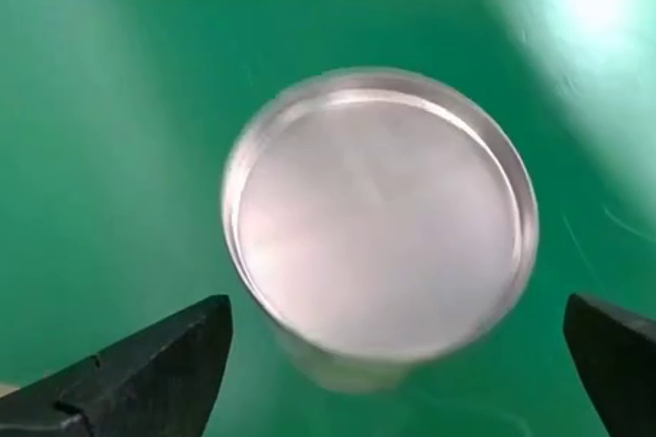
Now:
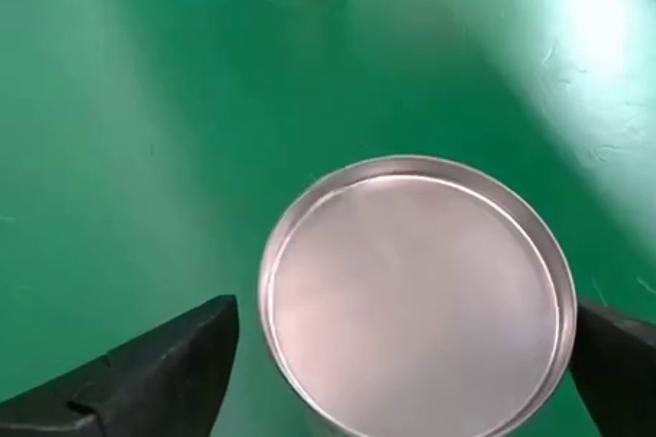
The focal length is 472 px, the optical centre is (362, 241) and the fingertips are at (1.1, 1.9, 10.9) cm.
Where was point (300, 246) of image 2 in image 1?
[268, 167]
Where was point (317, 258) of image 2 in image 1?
[287, 182]
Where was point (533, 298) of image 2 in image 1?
[496, 219]
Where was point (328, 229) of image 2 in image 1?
[298, 150]
